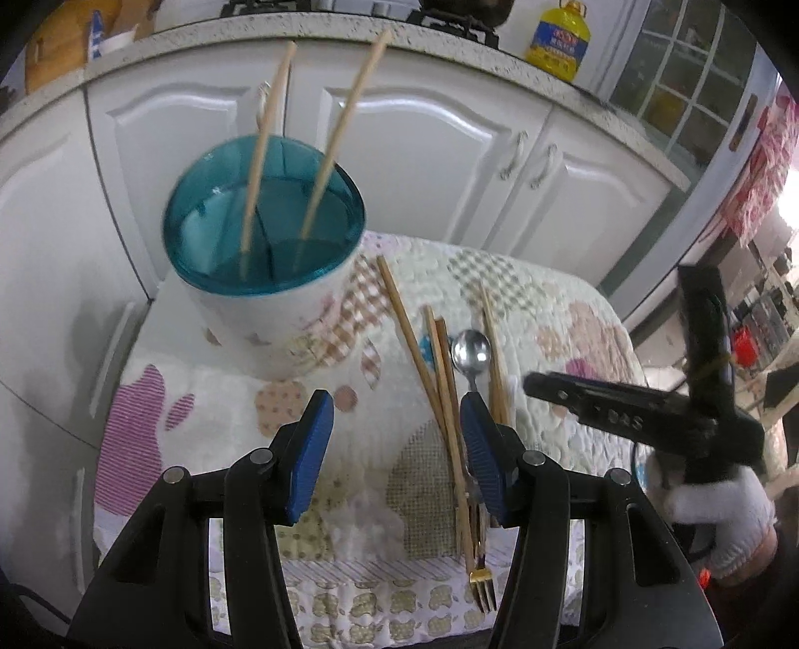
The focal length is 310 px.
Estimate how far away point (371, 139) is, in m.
0.45
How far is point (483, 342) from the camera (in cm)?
26.6
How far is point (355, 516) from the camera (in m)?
0.17
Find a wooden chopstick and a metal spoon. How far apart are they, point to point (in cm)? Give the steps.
Wooden chopstick: pixel (395, 298), depth ≈ 29.4 cm
Metal spoon: pixel (470, 350), depth ≈ 25.8 cm
Gap in the image plane ≈ 7.9 cm
Depth gap = 29.4 − 25.8 = 3.6 cm
Straight-line distance = √(gap in the image plane² + depth gap²) = √(7.9² + 3.6²) = 8.7 cm
